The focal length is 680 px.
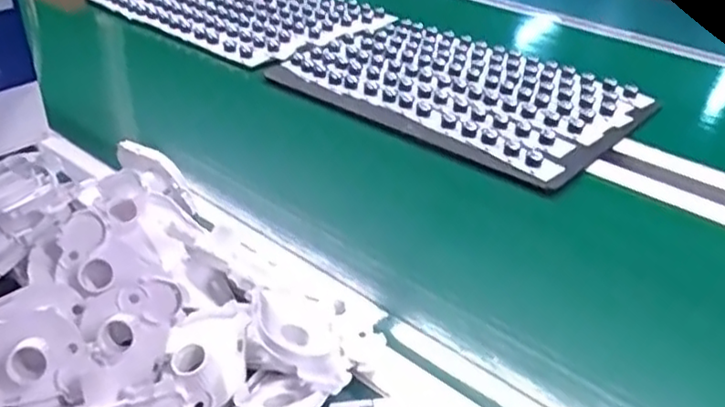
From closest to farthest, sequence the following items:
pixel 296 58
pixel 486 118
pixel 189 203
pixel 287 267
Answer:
1. pixel 287 267
2. pixel 189 203
3. pixel 486 118
4. pixel 296 58

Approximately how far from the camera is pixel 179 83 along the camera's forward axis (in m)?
1.14

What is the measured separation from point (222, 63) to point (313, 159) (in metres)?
0.23

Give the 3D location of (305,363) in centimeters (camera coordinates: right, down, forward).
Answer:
(-4.0, 11.2, 47.9)

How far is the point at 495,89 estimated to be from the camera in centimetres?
95.5

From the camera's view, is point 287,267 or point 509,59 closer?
point 287,267

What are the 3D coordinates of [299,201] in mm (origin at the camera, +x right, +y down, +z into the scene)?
(-99, -4, 1085)

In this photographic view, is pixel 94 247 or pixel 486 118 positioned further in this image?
pixel 486 118

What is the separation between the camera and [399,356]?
0.56 metres

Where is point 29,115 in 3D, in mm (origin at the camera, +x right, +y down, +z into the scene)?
(-352, -93, 722)

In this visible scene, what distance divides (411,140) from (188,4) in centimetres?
52.2

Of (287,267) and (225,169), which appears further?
(225,169)

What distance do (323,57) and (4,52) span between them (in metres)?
0.43

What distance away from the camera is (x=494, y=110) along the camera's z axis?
2.962 feet

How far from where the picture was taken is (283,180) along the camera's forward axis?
43.79 inches

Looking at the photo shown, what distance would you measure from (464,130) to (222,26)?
0.47 metres

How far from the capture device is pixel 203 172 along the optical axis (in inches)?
47.60

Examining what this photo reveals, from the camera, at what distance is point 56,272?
20.64 inches

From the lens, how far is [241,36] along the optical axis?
1.07 metres

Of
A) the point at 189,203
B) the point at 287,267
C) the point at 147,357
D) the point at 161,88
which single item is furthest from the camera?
the point at 161,88

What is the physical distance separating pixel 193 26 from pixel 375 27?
11.81 inches

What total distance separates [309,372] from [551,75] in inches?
27.29

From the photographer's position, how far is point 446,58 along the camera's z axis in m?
1.04
